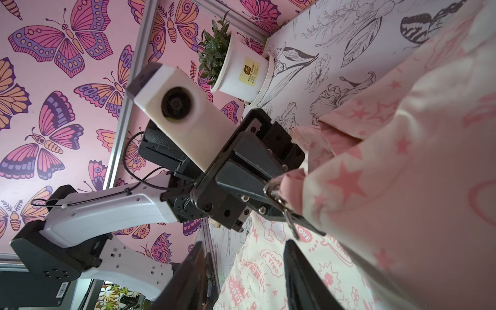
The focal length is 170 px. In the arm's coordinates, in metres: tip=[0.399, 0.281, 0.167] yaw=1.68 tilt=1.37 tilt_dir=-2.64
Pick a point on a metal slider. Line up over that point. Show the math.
Metal slider: pixel (272, 185)
Where the gripper would land: (402, 272)
Gap right in the picture: about 0.033 m (as if seen from straight overhead; perspective puts the point's pixel left of the landing spot)
Gap up in the picture: about 0.022 m
Picture right, in the arm's axes = (cos(yaw), sin(yaw)) = (cos(1.68), sin(1.68)) = (-0.109, 0.994)
Picture up, in the arm's axes = (-sin(yaw), cos(yaw)) = (-0.994, -0.109)
Move = gap right * picture right + gap up * picture up = 0.033 * (-0.109, 0.994) + 0.022 * (-0.994, -0.109) = (-0.025, 0.030) m
Target = tip + move = (0.399, 0.281) + (-0.025, 0.030) = (0.374, 0.311) m
Distance to move = sqrt((-0.025)^2 + 0.030^2) = 0.039 m
Lined up to begin with (within 0.02 m)? 0.039 >= 0.02, so no
